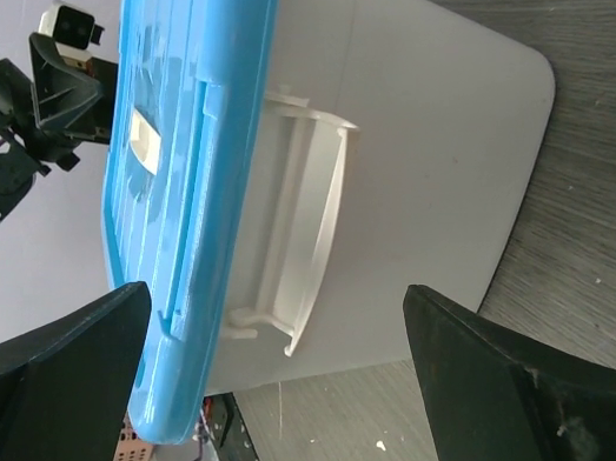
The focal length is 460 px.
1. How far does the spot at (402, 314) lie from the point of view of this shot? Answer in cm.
24 centimeters
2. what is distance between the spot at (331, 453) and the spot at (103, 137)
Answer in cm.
39 centimeters
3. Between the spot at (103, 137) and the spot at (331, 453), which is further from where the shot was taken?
The spot at (103, 137)
